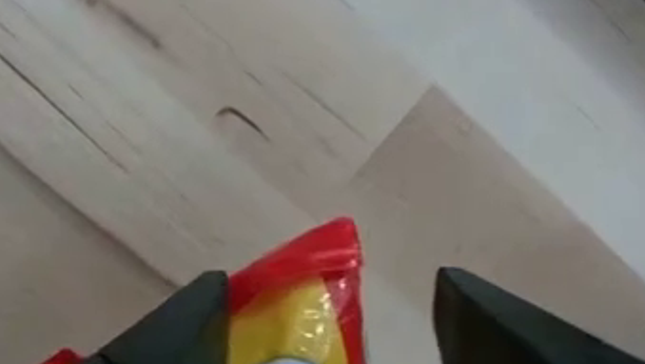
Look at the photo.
For this image, is the point at column 562, row 241 less than 200 millimeters away from the camera? Return a boolean.
true
Compare the point at column 499, row 319 with the point at column 156, row 117: which one is closer to the camera?
the point at column 499, row 319
Work out how far the point at column 50, row 193 is from the camera's viewpoint.
about 131 millimeters
